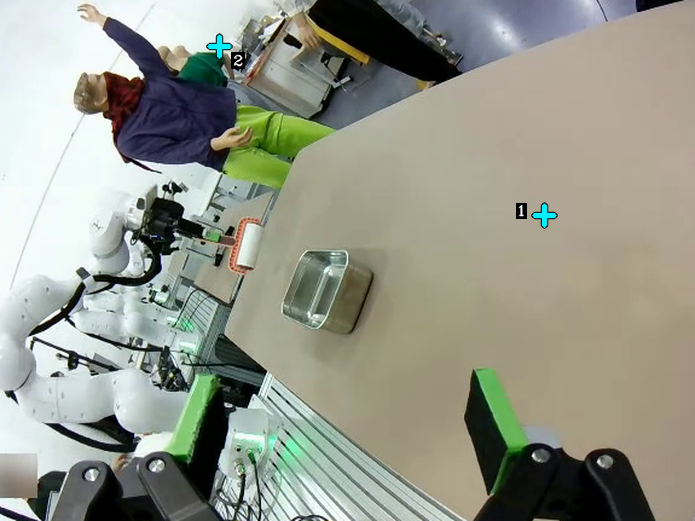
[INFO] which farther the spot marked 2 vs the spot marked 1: spot marked 2
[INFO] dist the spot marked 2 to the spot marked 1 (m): 5.110
